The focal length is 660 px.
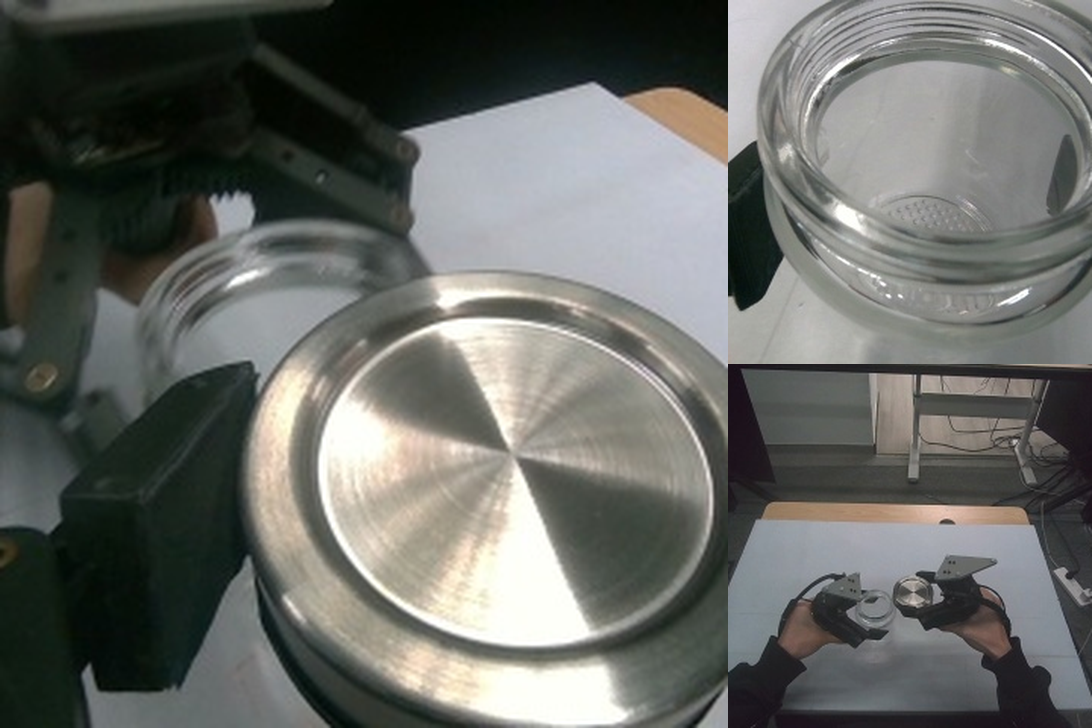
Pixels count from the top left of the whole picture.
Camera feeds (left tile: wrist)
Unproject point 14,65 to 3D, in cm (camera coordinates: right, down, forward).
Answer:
(-7.6, -6.6, 15.4)

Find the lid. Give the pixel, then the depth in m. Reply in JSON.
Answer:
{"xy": [513, 486], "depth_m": 0.076}

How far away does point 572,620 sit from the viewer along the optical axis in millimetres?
66

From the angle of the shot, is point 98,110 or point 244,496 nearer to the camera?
point 244,496

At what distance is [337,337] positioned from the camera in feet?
0.30

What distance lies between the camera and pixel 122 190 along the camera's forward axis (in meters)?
0.17

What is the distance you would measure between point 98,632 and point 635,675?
52mm

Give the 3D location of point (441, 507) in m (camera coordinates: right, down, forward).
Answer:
(0.009, 0.017, 0.075)

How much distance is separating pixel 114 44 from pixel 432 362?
90 millimetres

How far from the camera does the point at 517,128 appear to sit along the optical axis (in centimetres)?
52.1

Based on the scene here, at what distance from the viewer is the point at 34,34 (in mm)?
120

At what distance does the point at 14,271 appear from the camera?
0.17 meters

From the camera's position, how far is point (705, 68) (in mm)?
986

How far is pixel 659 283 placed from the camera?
378 millimetres

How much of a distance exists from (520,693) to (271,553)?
0.03 metres

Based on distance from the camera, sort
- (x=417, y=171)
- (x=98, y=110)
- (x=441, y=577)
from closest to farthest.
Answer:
1. (x=441, y=577)
2. (x=98, y=110)
3. (x=417, y=171)

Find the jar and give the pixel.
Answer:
[256, 298]

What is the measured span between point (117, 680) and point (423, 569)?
0.106 feet

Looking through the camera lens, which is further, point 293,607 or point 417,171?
point 417,171
